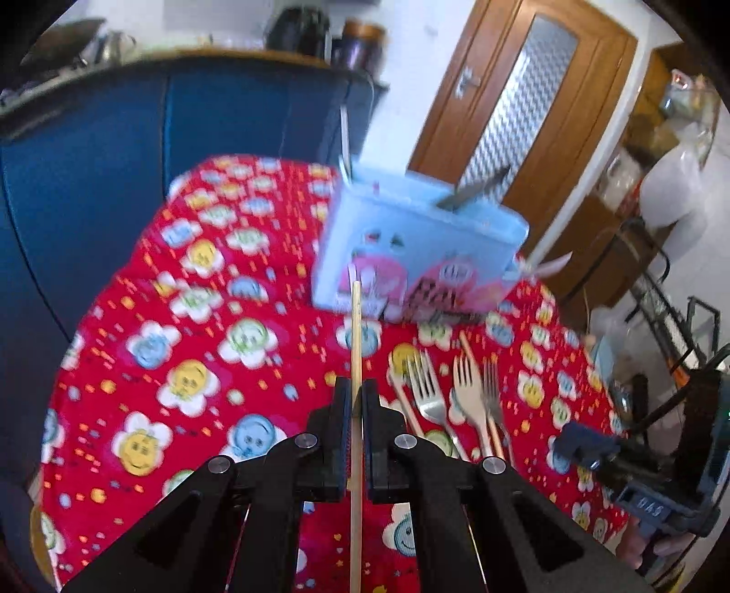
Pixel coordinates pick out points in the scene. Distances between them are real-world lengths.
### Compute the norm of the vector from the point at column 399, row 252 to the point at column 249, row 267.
Close to 5.7 inches.

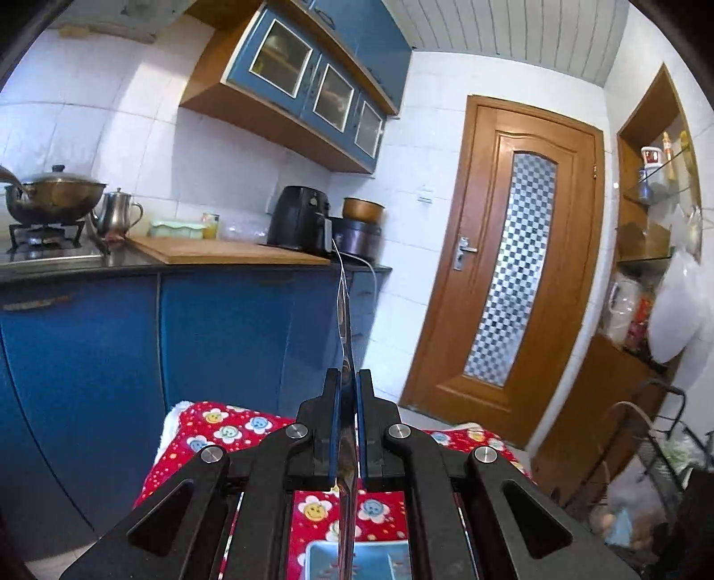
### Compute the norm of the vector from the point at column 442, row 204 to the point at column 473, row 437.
Close to 49.4 inches.

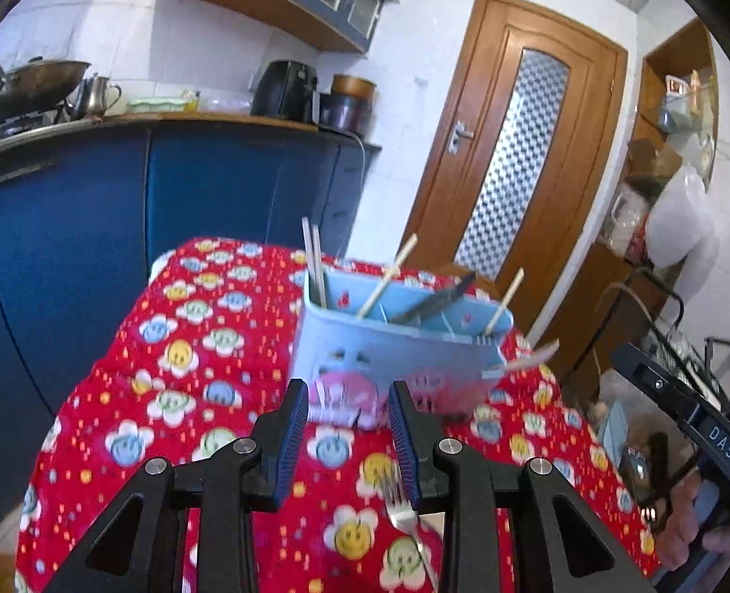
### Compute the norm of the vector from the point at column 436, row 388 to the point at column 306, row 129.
Close to 36.0 inches.

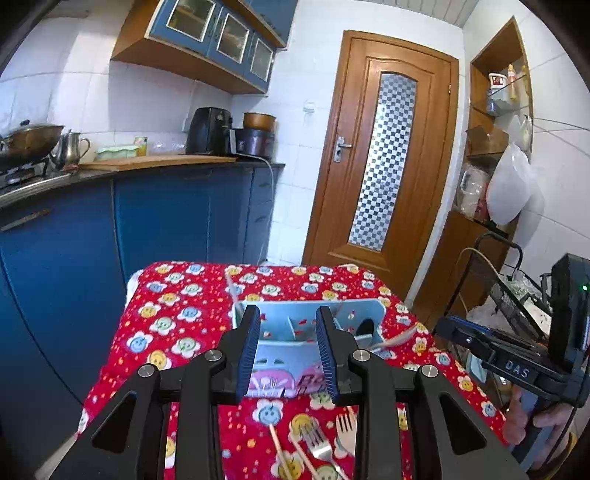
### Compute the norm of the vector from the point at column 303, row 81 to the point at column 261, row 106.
Close to 14.4 inches.

